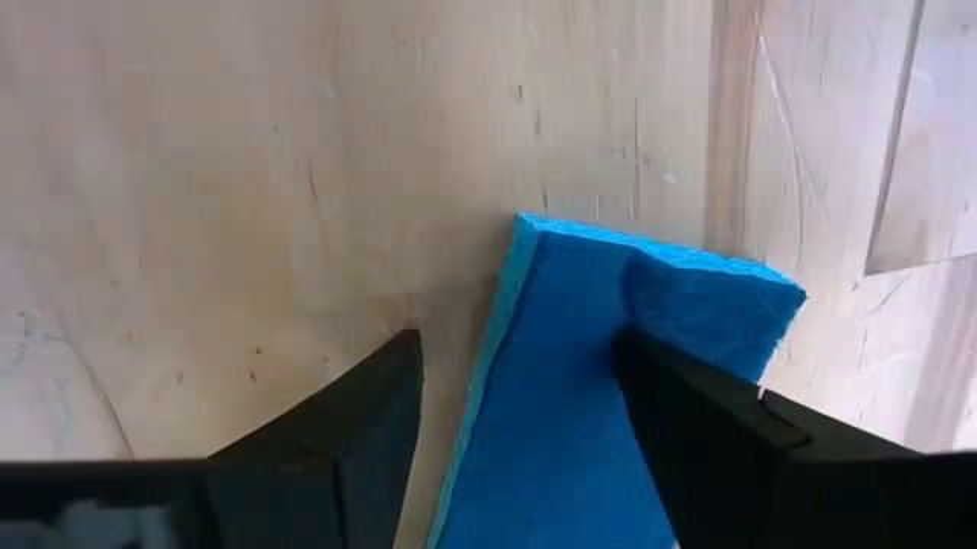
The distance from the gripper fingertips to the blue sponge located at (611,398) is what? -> ~2.0 centimetres
